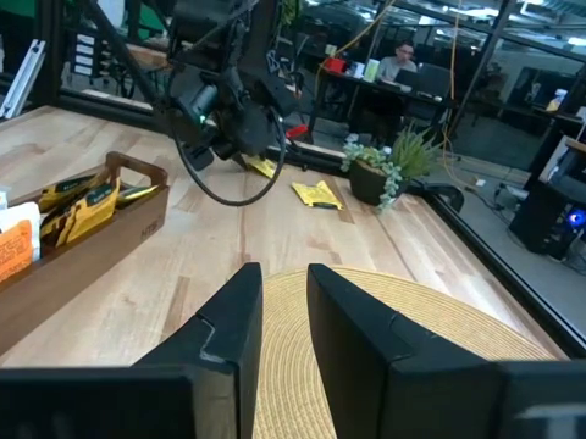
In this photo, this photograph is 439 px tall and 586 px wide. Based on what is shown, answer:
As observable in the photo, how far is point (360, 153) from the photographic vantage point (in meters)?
0.69

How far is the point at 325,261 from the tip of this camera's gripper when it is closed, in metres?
0.36

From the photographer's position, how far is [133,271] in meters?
0.34

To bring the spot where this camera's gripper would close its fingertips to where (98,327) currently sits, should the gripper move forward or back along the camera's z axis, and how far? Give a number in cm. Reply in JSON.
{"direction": "forward", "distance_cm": 16.5}

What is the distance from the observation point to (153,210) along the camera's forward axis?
0.38m

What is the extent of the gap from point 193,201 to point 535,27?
15.024 ft

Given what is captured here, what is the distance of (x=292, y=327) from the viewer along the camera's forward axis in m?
0.34

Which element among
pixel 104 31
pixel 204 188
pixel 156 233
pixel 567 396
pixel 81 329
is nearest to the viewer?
pixel 567 396

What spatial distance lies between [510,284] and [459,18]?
412.1cm

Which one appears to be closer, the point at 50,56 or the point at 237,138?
the point at 237,138

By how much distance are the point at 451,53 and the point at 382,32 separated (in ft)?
2.30

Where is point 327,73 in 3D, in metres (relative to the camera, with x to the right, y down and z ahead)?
(0.330, -1.427, 3.919)

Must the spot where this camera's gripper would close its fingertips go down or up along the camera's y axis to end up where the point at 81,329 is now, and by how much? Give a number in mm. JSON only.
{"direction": "down", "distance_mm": 61}

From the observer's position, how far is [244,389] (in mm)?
64

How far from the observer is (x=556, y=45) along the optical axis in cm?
392.5

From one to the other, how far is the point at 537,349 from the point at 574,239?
133.61 inches

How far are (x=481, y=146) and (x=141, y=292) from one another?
180.06 inches

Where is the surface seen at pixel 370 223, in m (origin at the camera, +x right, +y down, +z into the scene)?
(0.113, 0.006, 0.603)

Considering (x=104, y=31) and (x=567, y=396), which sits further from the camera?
(x=104, y=31)

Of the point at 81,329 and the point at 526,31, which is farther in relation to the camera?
the point at 526,31

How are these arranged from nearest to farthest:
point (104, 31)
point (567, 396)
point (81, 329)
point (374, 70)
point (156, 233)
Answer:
point (567, 396) → point (81, 329) → point (156, 233) → point (104, 31) → point (374, 70)

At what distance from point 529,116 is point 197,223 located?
447.9cm

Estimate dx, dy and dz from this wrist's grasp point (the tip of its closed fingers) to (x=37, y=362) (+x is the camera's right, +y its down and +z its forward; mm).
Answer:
(-162, 73, 126)

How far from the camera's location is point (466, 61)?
13.250ft

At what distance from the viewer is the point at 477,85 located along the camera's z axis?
4206 millimetres

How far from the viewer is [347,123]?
414.6cm

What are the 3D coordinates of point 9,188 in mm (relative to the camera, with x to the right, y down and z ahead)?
(-308, -34, 398)
